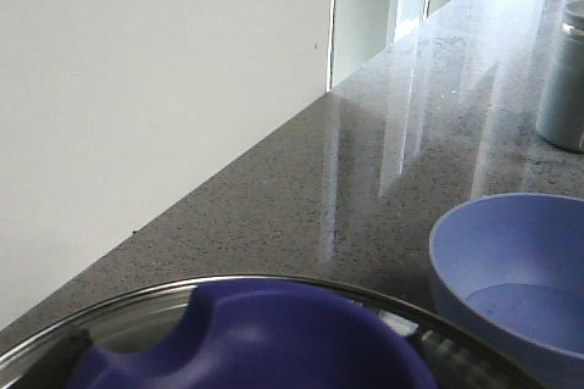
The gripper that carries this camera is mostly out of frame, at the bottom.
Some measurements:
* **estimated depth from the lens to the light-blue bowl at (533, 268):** 0.406m.
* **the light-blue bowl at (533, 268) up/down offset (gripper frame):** Down 0.111m.
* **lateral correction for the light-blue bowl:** Right.
